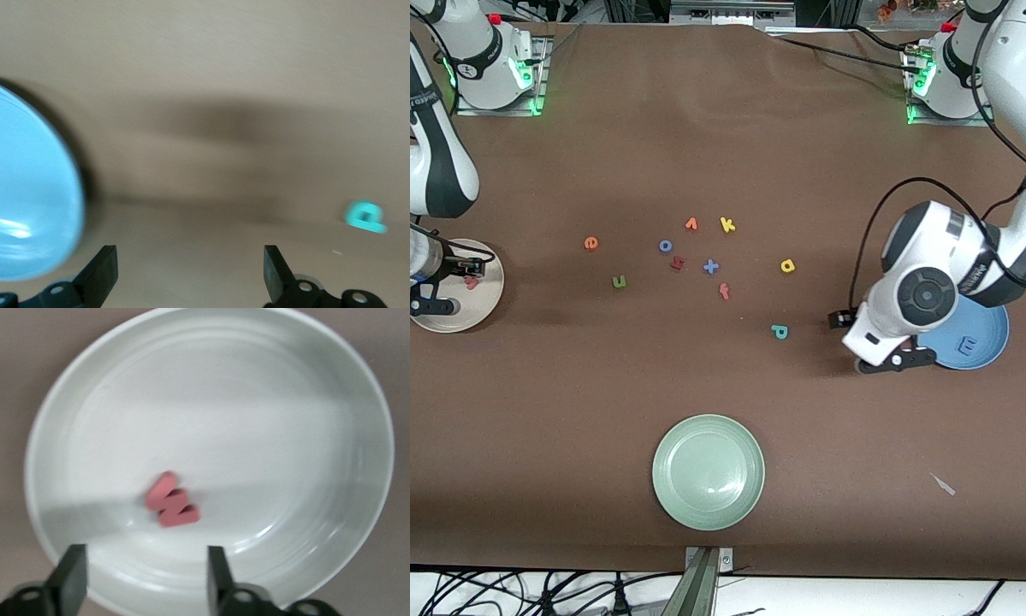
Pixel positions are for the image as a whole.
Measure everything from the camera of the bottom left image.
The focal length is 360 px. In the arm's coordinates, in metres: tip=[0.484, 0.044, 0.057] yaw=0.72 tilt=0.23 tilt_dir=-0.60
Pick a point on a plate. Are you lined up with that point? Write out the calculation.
Plate: at (336, 369)
Spot straight below the gripper: (147, 505)
Error right in the image ≈ 0.101 m
Error up in the image ≈ 0.080 m
Image right, in the arm's axes = (cos(yaw), sin(yaw)) = (cos(0.72), sin(0.72)) = (0.752, 0.659)
Image up, in the arm's axes = (-sin(yaw), cos(yaw)) = (-0.659, 0.752)
Move = error right × image right + error up × image up = 0.101 × (0.752, 0.659) + 0.080 × (-0.659, 0.752) = (0.023, 0.127) m
Target = tip + move = (0.484, 0.044) + (0.023, 0.127) = (0.507, 0.171) m
Length of the move = √(0.023² + 0.127²) = 0.129 m
Lined up (within 0.02 m)? 0.129 ≥ 0.02, so no
